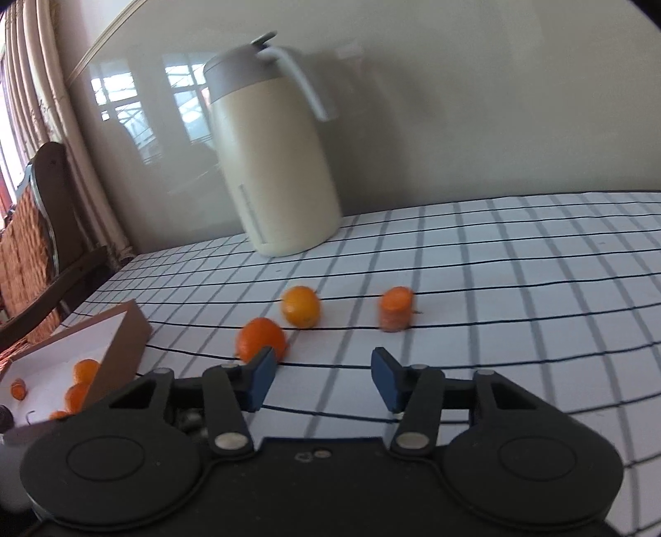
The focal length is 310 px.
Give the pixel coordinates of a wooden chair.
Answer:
(46, 248)

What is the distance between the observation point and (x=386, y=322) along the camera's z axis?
21.8 cm

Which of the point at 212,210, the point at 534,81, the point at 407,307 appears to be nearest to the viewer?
the point at 407,307

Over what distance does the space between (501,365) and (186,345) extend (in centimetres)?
27.8

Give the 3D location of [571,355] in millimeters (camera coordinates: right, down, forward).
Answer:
(157, 47, 145)

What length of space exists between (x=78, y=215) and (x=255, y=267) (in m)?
0.616

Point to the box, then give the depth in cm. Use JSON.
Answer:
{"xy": [120, 343], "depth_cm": 25.6}

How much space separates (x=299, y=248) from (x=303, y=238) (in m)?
0.013

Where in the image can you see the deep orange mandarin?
(261, 339)

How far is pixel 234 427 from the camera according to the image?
6.1 centimetres

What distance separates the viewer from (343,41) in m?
0.333

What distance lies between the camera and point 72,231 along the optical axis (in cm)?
58.5

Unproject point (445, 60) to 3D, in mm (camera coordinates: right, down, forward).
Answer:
(159, -292, 307)

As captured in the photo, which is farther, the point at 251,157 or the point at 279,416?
the point at 251,157

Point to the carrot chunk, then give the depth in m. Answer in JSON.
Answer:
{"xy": [395, 309], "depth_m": 0.211}

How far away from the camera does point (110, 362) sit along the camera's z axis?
0.752 ft

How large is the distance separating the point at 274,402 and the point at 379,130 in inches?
14.70

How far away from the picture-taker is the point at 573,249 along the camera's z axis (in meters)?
0.223

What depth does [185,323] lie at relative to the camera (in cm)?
32.5

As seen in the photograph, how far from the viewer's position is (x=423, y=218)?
0.369 m

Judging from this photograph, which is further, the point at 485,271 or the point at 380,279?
the point at 380,279
